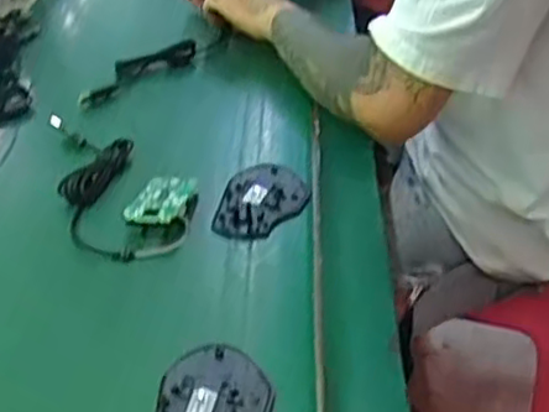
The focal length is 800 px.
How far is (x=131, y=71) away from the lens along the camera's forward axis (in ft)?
3.273

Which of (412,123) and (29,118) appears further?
(29,118)

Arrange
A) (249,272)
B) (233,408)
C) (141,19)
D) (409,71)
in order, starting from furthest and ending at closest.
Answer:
(141,19)
(409,71)
(249,272)
(233,408)

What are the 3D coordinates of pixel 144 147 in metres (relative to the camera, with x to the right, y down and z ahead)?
(-0.152, -0.068, 0.926)

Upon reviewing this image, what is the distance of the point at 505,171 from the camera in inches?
39.49

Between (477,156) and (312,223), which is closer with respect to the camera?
(312,223)

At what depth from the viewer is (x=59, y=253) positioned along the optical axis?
0.730 metres

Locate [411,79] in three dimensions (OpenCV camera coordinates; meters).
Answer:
(0.129, -0.119, 0.748)

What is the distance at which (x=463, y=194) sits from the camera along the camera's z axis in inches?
37.50

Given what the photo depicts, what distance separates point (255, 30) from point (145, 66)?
0.145 metres

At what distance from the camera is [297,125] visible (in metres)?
0.861

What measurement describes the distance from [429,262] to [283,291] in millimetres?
289

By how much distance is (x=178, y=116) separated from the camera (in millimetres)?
929

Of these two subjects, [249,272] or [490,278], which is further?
[490,278]

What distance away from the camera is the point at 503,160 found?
39.25 inches

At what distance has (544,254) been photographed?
92.9 cm

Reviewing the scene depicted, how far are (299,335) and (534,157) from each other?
0.475m

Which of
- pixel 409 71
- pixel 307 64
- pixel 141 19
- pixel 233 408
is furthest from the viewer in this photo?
pixel 141 19

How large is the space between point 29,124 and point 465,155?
0.526 metres

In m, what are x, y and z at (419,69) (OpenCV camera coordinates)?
(0.137, -0.128, 0.750)

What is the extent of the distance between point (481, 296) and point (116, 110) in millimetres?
488

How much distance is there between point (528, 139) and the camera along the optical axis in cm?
96.9

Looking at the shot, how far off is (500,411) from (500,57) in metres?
0.958
